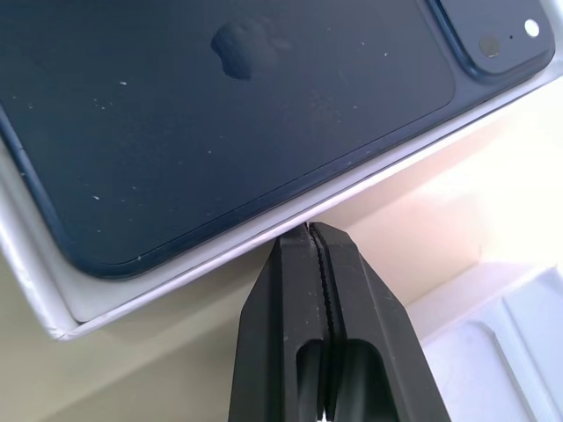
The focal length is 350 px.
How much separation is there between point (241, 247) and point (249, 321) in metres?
0.019

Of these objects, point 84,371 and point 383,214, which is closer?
point 84,371

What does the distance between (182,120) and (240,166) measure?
1.7cm

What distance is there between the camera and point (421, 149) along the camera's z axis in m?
0.100

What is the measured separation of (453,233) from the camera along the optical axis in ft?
0.421

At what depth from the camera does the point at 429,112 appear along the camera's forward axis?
9.8cm

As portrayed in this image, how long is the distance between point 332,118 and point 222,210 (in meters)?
0.038

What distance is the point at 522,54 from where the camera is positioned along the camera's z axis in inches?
4.18

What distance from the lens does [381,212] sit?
0.121 m

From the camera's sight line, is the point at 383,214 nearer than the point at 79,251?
No

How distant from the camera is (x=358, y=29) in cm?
9.5

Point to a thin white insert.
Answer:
[519, 326]

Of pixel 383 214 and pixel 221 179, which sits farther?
pixel 383 214

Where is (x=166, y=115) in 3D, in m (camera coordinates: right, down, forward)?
(-0.026, -0.023, 0.082)

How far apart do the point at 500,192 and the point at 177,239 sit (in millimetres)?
127

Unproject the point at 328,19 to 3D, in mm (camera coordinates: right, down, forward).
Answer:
(14, -52, 93)

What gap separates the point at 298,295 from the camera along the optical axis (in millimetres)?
66

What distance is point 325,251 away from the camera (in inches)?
3.15
